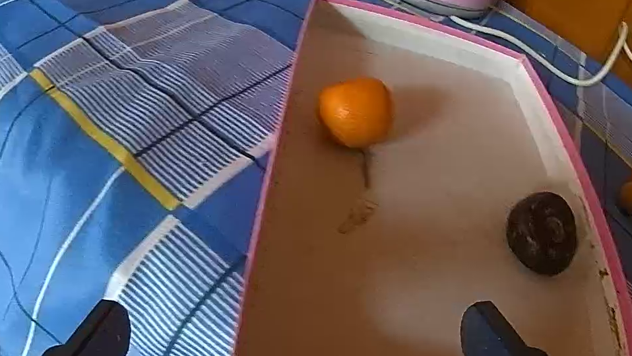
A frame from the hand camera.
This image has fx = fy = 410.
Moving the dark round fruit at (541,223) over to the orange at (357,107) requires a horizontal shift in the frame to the left.
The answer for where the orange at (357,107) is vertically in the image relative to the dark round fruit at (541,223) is up.
